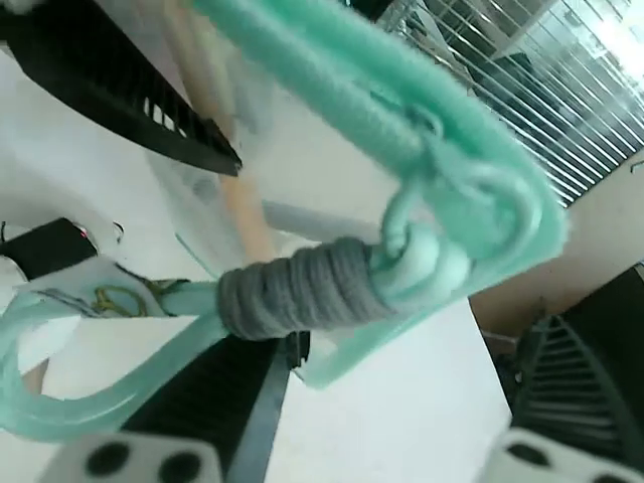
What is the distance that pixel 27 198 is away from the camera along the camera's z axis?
0.328 metres

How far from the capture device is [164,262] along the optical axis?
37.5 cm

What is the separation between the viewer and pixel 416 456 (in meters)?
0.437

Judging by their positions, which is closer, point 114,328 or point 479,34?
point 114,328

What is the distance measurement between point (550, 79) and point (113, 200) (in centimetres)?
86.1

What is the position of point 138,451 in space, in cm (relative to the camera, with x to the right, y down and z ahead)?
(-3.1, 3.4, 7.3)

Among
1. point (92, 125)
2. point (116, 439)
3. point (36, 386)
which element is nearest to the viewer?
point (116, 439)

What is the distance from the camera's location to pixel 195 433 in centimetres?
8.1

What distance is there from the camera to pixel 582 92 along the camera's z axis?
933 millimetres

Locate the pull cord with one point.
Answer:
(303, 287)

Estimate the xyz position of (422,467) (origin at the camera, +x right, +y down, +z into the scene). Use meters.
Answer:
(0.087, 0.216, 0.435)

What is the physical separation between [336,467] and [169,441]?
338mm

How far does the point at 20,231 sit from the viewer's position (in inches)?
12.17

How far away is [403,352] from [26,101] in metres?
0.427

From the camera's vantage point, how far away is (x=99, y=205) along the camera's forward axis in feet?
1.190

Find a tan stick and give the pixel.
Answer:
(243, 200)

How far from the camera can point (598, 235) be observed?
1.302 meters

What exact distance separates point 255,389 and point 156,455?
0.083 ft

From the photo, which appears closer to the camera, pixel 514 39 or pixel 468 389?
pixel 468 389
